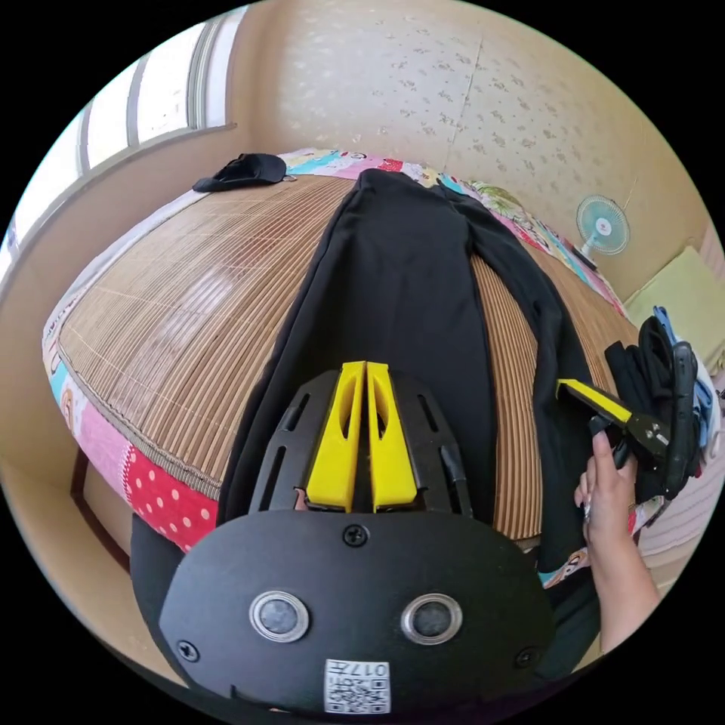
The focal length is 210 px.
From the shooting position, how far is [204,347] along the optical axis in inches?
6.52

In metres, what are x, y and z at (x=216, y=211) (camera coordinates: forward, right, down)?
(0.329, -0.334, -0.352)

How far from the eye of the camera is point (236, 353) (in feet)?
0.550

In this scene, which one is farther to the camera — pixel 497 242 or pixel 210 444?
pixel 497 242

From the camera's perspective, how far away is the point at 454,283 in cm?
25.1

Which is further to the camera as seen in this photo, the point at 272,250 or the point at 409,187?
the point at 409,187

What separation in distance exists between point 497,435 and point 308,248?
321mm

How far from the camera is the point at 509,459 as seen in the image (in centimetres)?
15.4

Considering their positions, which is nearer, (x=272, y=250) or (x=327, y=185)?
(x=272, y=250)

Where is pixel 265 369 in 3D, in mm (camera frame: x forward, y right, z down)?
(163, -81, 1)

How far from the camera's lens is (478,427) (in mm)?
160

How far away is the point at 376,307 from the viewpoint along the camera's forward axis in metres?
0.212

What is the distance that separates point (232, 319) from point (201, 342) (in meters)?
0.039

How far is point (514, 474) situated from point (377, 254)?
0.292m

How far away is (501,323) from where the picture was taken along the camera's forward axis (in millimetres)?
247

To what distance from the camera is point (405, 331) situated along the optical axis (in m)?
0.202

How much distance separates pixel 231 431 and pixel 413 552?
144mm

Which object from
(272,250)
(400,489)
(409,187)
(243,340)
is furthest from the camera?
(409,187)

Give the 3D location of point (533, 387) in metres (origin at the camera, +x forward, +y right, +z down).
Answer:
(0.202, 0.196, 0.022)

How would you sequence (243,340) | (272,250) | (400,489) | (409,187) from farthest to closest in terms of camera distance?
(409,187)
(272,250)
(243,340)
(400,489)

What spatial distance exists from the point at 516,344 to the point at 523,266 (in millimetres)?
201

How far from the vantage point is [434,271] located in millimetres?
259

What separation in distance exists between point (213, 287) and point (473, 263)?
0.402 meters
